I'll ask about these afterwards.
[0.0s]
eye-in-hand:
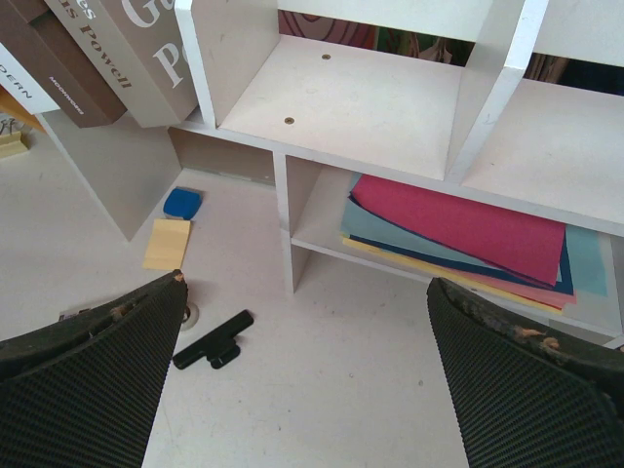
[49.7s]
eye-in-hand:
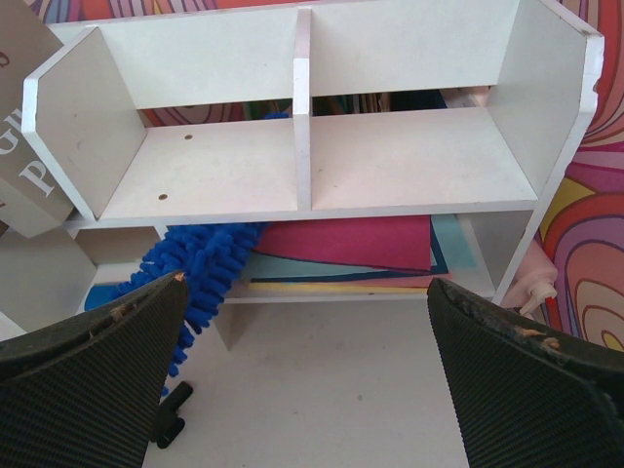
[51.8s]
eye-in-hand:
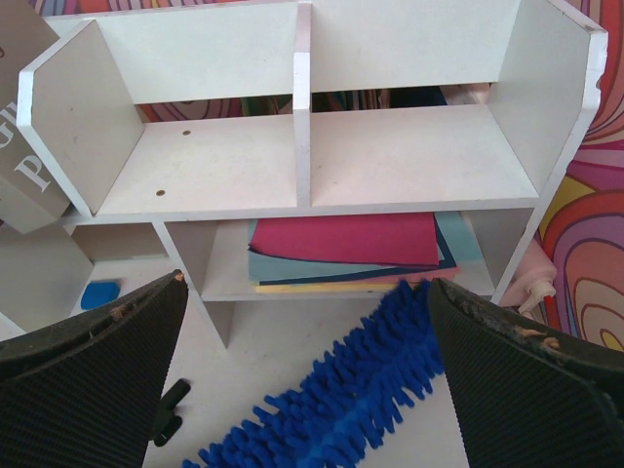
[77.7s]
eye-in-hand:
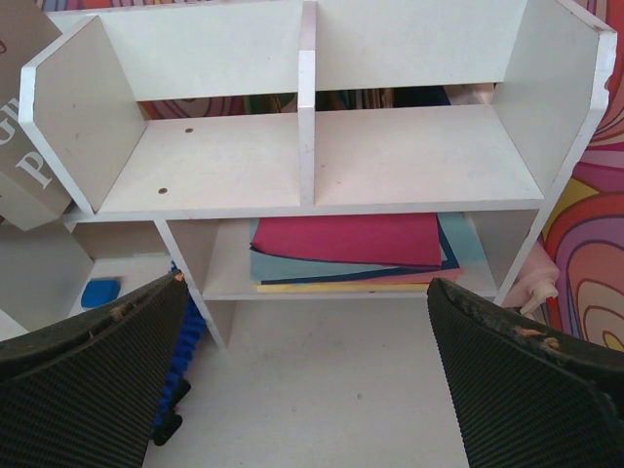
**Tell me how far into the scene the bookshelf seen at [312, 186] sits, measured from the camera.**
The camera is 29.8 centimetres from the bookshelf seen at [312, 186].

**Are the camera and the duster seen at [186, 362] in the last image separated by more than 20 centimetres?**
yes

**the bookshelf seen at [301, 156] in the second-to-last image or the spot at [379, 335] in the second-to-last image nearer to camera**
The bookshelf seen at [301, 156] in the second-to-last image sits closer.

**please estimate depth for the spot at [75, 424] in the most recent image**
It's about 8.0 centimetres away.

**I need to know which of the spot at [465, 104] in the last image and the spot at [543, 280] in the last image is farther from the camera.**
The spot at [543, 280] in the last image is more distant.

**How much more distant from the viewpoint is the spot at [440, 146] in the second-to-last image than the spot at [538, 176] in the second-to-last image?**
Something like 5.2 centimetres.

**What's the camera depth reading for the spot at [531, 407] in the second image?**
The depth is 8.1 centimetres.

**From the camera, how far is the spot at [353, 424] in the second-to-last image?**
30.5 centimetres from the camera.

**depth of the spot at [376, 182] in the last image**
That's 32.5 centimetres.

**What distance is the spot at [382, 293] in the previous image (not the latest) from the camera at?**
It's about 40.2 centimetres away.

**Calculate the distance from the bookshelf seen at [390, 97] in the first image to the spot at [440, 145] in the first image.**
My estimate is 6.5 centimetres.

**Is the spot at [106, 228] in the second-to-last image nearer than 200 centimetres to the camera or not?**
yes

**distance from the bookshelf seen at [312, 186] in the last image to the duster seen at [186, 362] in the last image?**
Straight line: 28.5 centimetres.

